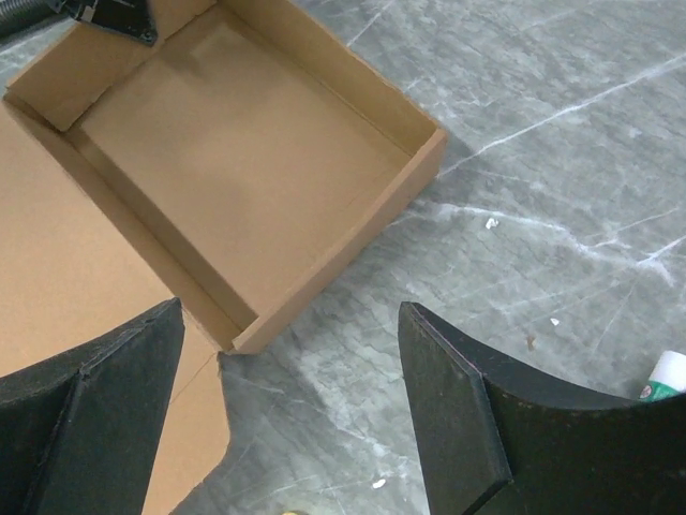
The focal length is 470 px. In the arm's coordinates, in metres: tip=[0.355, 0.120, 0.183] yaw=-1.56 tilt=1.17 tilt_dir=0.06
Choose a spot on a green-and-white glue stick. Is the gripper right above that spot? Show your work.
Green-and-white glue stick: pixel (676, 370)
Where the gripper would land: (335, 356)
Gap right in the picture ≈ 0.201 m
Gap up in the picture ≈ -0.013 m
Picture right, in the arm's axes = (cos(yaw), sin(yaw)) = (cos(-1.56), sin(-1.56)) = (0.011, -1.000)
Picture up, in the arm's axes = (-sin(yaw), cos(yaw)) = (1.000, 0.011)
Move = gap right · picture right + gap up · picture up = 0.201 · (0.011, -1.000) + (-0.013) · (1.000, 0.011) = (-0.011, -0.201) m
New position = tip + move = (0.355, 0.120) + (-0.011, -0.201) = (0.344, -0.081) m
Distance to move = √((-0.011)² + (-0.201)²) = 0.201 m
Lined up (within 0.02 m)? 0.201 ≥ 0.02, so no
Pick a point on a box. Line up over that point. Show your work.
Box: pixel (191, 168)
Where the gripper would land: (335, 356)
Gap right in the picture ≈ -0.109 m
Gap up in the picture ≈ 0.144 m
Picture right, in the arm's axes = (cos(yaw), sin(yaw)) = (cos(-1.56), sin(-1.56)) = (0.011, -1.000)
Picture up, in the arm's axes = (-sin(yaw), cos(yaw)) = (1.000, 0.011)
Move = gap right · picture right + gap up · picture up = -0.109 · (0.011, -1.000) + 0.144 · (1.000, 0.011) = (0.143, 0.111) m
New position = tip + move = (0.355, 0.120) + (0.143, 0.111) = (0.498, 0.231) m
Distance to move = √(0.143² + 0.111²) = 0.181 m
Lined up to begin with (within 0.02 m)? 0.181 ≥ 0.02, so no
